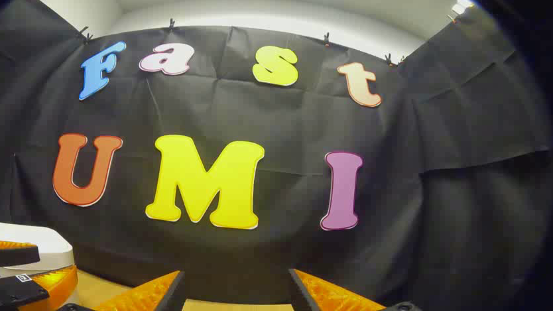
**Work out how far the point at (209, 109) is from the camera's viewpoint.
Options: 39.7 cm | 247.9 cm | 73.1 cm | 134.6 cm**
73.1 cm

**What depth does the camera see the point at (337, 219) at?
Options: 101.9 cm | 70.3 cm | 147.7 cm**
70.3 cm

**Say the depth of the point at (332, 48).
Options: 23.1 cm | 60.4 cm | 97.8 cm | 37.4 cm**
97.8 cm

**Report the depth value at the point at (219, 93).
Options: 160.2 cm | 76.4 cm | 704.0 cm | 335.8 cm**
76.4 cm

